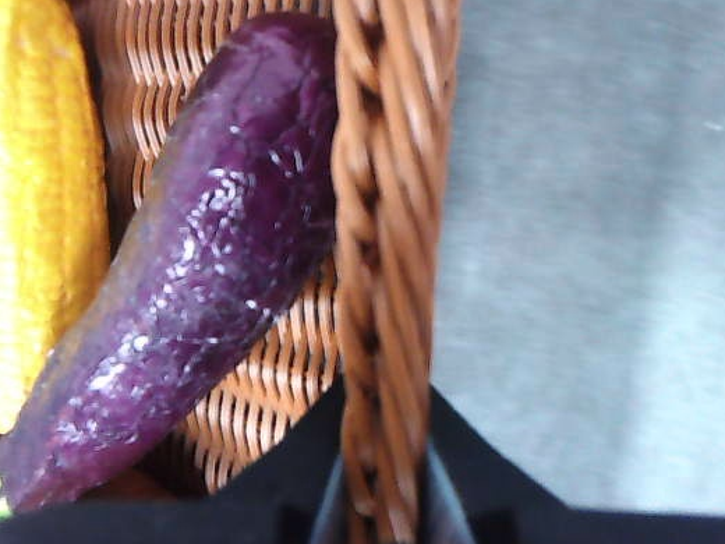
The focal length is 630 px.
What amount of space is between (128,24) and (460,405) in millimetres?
148

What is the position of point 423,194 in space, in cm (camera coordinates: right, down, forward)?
(0.8, -1.1, 8.5)

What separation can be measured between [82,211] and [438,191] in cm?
13.1

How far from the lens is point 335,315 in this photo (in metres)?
0.158

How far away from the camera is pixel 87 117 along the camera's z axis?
185 millimetres

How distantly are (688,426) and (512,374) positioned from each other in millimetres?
47

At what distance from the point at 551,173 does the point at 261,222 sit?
0.275 feet

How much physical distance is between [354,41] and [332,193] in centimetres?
4.4

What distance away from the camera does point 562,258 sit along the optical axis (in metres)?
0.166

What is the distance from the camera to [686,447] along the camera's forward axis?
16.4cm

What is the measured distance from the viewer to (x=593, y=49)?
151 mm

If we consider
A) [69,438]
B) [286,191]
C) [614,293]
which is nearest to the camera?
[286,191]

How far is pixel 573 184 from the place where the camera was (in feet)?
0.526

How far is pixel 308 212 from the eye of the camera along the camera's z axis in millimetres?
119

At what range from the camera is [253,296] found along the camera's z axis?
4.79 inches

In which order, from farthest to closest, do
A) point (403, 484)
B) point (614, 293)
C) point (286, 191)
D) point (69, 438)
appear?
point (614, 293), point (69, 438), point (286, 191), point (403, 484)

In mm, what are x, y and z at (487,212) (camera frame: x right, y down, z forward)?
(34, -16, 171)

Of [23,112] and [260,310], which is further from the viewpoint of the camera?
[23,112]

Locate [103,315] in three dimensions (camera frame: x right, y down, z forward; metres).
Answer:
(-0.054, 0.009, 0.134)

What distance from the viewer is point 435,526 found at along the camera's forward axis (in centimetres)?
8.1

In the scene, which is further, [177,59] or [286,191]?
[177,59]

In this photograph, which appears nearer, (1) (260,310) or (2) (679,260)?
(1) (260,310)
